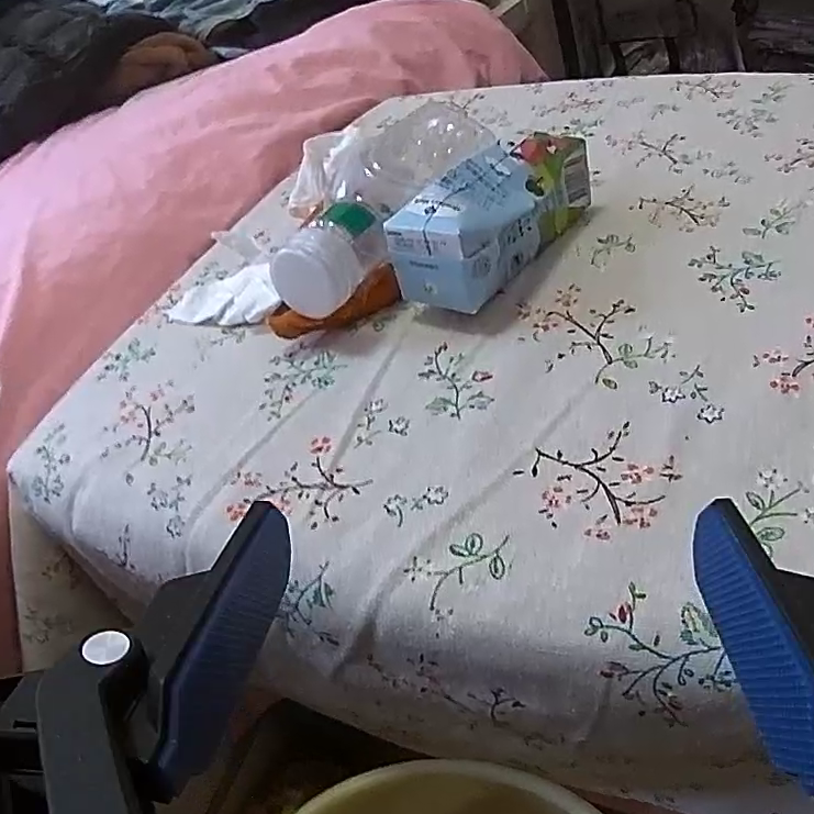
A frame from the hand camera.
[request] Before I do anything, I need to know how wide the blue drink carton is. Tell me briefly.
[reply] Approximately 6.0 cm.
[request] the depth at the blue drink carton? Tell me briefly.
[reply] It's 30.9 cm away.
